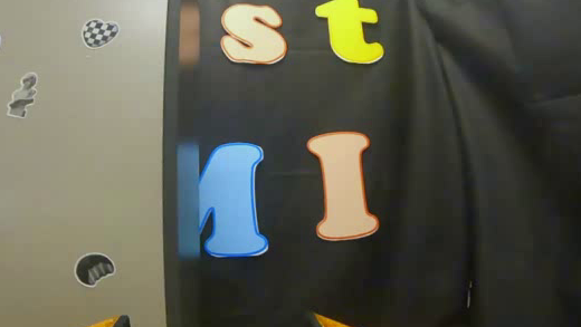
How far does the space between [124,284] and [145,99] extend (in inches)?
9.71

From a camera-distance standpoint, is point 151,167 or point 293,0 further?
point 293,0

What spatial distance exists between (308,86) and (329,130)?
147 millimetres

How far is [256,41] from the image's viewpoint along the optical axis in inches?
38.11

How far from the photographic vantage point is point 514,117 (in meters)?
0.771

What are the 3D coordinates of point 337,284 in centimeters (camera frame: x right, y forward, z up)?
(12.8, 83.6, -33.3)

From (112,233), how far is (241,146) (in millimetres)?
558

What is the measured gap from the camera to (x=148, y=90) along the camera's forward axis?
0.387m

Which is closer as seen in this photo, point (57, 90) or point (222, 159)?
point (57, 90)

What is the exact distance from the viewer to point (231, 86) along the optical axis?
92.5cm

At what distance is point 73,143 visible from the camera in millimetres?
364

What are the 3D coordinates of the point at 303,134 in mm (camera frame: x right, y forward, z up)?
(34, 913, 84)

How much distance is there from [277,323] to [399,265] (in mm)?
339

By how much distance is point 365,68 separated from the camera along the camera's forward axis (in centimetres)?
96.2

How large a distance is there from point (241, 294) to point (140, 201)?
55.4cm

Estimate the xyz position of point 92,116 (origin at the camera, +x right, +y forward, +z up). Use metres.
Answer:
(-0.231, 0.372, 0.065)

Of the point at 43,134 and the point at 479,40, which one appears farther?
the point at 479,40

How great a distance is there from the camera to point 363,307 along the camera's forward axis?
0.822 metres

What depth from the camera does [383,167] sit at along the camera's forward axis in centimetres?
89.4

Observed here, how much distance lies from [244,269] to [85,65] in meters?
0.649

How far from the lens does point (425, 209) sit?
840 millimetres
